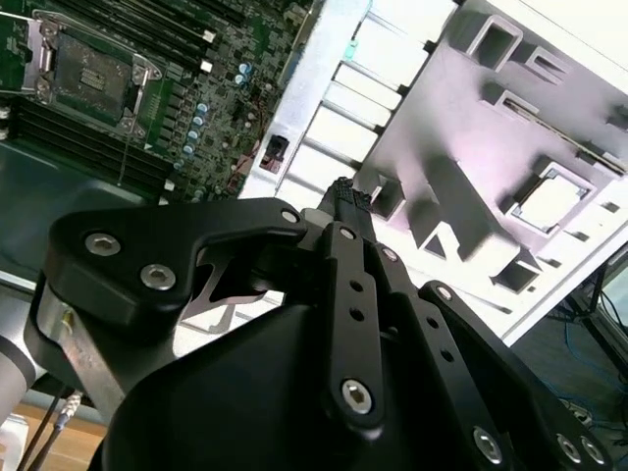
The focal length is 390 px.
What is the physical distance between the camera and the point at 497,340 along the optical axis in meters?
0.106

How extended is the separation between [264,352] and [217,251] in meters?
0.031

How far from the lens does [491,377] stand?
9.6 cm

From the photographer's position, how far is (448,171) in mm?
349

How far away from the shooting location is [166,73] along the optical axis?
0.318 meters

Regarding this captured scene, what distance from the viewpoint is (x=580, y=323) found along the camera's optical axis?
111.6cm

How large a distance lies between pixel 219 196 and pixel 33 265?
0.165 m

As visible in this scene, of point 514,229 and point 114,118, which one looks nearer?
point 114,118

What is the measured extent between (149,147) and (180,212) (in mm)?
293

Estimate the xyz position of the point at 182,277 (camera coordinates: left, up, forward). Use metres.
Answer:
(0.025, -0.009, 0.076)

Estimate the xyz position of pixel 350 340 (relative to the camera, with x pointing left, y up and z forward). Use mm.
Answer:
(-7, -21, 75)

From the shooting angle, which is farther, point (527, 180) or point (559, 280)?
point (559, 280)

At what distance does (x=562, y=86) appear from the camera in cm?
32.7

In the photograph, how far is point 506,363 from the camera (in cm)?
9.6

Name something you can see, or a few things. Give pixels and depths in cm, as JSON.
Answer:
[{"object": "square metal-framed motherboard socket", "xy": [88, 73], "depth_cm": 31.8}, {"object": "grey moulded fixture", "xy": [443, 108], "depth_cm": 34.1}]

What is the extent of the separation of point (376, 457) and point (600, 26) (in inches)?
15.14

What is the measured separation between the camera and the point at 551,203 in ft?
1.207
